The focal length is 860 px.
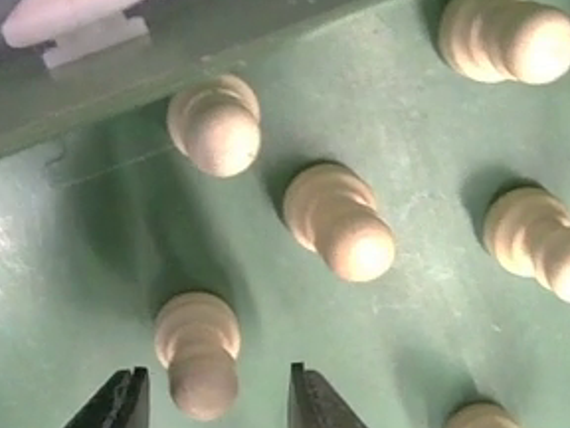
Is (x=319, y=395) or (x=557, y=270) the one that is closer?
(x=319, y=395)

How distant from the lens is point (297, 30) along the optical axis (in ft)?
0.279

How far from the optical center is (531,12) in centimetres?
13.3

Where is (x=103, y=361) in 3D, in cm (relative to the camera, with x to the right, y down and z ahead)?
(-3.6, 2.9, 16.4)

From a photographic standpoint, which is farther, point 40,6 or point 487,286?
point 487,286

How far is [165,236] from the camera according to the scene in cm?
15.9

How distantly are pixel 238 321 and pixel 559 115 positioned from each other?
0.072m

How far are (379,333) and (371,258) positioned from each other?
0.038 m

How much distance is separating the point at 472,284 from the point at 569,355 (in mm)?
29

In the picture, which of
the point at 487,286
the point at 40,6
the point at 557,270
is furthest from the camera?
the point at 487,286

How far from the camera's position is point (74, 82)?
3.82 inches

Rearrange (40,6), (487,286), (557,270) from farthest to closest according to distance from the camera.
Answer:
(487,286)
(557,270)
(40,6)

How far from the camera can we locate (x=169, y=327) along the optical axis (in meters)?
0.158

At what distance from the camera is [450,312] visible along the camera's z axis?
173 mm

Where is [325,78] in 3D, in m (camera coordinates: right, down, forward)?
(0.007, -0.024, 0.155)

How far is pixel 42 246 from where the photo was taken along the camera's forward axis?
0.155m

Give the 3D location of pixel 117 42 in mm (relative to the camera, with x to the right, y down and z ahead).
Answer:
(-22, -22, 114)

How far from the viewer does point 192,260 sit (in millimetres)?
161

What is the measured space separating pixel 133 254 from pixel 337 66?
0.050 meters

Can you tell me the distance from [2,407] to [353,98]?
0.090 metres

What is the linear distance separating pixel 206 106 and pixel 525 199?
6.5 centimetres

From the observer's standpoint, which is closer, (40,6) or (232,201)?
(40,6)

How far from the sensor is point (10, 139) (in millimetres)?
85
